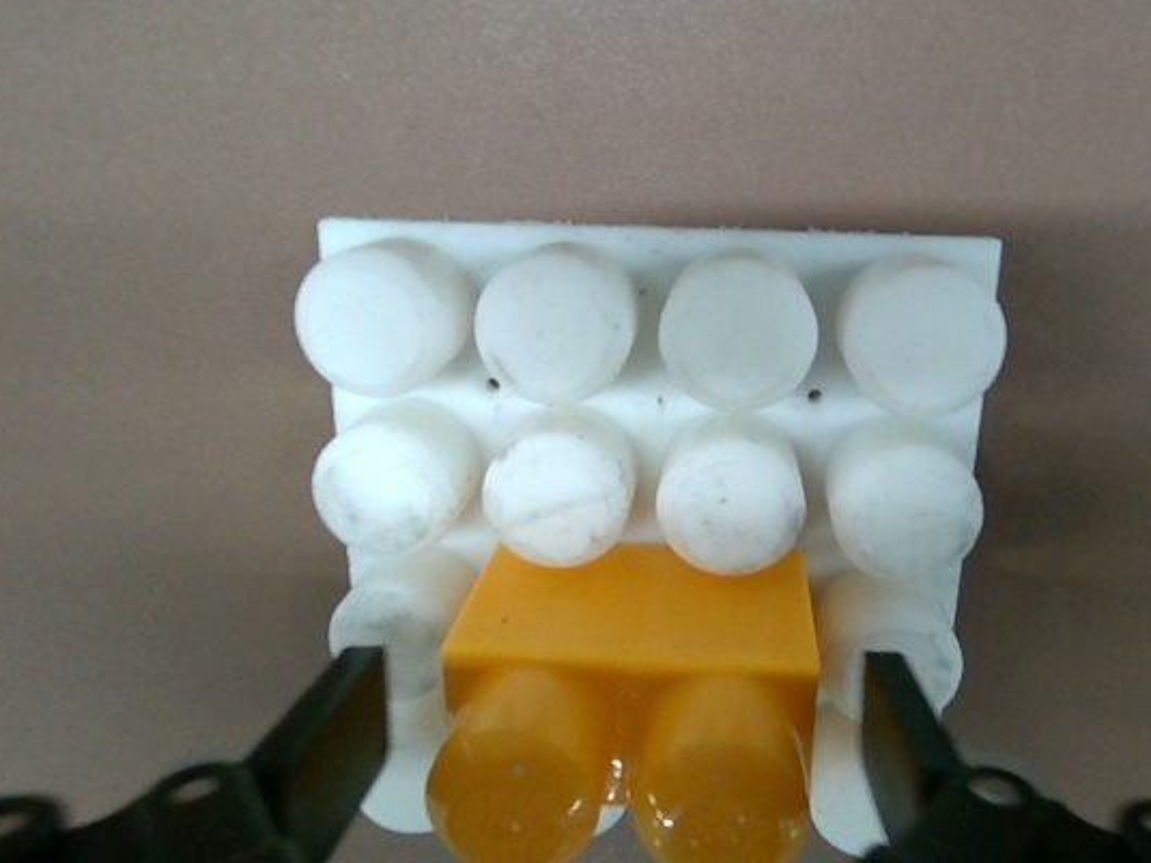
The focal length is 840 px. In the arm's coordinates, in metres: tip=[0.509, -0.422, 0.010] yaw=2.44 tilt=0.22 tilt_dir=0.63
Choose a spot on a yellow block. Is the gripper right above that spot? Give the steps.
Yellow block: at (627, 691)
Going straight down, the gripper lands at: (627, 671)
Offset right in the picture ~ 0.003 m
Offset up in the picture ~ 0.014 m (as if seen from straight overhead; perspective puts the point's pixel below the landing spot)
Picture right, in the arm's axes = (cos(yaw), sin(yaw)) = (cos(2.44), sin(2.44)) = (-0.764, 0.645)
Picture up, in the arm's axes = (-sin(yaw), cos(yaw)) = (-0.645, -0.764)
Move = offset right * picture right + offset up * picture up = 0.003 * (-0.764, 0.645) + 0.014 * (-0.645, -0.764) = (-0.011, -0.009) m
New position = tip + move = (0.509, -0.422) + (-0.011, -0.009) = (0.498, -0.431) m
Distance to move = sqrt((-0.011)**2 + (-0.009)**2) = 0.014 m
Lined up (within 0.02 m)? 0.014 < 0.02, so yes
